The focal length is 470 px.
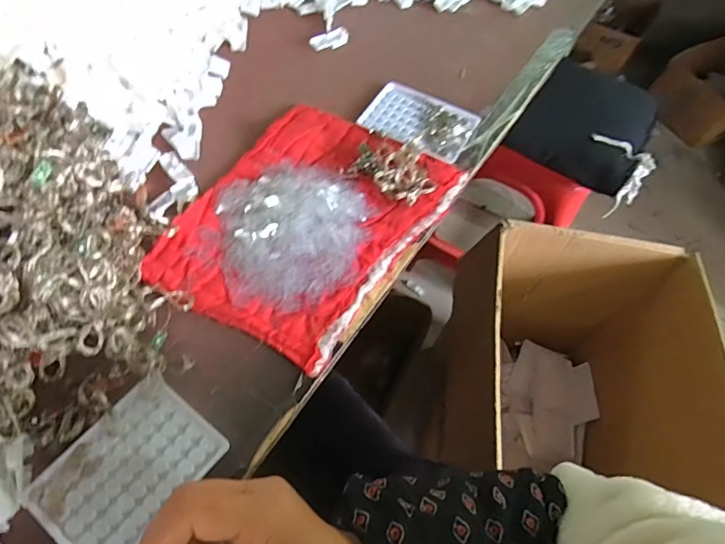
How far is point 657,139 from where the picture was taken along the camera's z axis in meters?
1.78

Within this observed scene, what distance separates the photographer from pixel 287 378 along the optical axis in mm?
412

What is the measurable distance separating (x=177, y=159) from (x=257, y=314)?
8.80 inches

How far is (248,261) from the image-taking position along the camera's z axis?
464 mm

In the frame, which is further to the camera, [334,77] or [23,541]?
[334,77]

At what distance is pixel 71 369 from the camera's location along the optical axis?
388 mm

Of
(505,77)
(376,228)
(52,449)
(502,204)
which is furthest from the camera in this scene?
(502,204)

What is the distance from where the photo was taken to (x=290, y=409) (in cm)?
40.0

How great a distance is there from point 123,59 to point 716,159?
73.99 inches

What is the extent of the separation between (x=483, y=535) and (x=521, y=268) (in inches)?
28.21

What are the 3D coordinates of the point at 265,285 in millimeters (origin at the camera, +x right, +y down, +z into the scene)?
(-97, 14, 451)

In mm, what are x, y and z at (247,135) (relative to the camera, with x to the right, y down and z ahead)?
(-146, -167, 579)

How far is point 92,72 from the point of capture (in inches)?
20.51

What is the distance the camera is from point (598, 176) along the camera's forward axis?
92.2cm

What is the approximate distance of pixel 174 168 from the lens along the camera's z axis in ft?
1.71

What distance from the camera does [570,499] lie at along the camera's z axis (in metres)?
0.33

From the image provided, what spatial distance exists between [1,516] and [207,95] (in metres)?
0.50

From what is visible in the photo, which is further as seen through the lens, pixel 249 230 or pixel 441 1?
pixel 441 1

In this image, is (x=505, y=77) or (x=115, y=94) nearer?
(x=115, y=94)

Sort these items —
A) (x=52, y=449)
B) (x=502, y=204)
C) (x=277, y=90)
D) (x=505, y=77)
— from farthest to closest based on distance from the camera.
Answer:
1. (x=502, y=204)
2. (x=505, y=77)
3. (x=277, y=90)
4. (x=52, y=449)

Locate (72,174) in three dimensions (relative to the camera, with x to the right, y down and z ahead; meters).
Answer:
(-0.250, -0.083, 0.382)

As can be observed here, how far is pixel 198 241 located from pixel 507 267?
661 mm

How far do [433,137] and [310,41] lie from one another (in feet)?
0.77
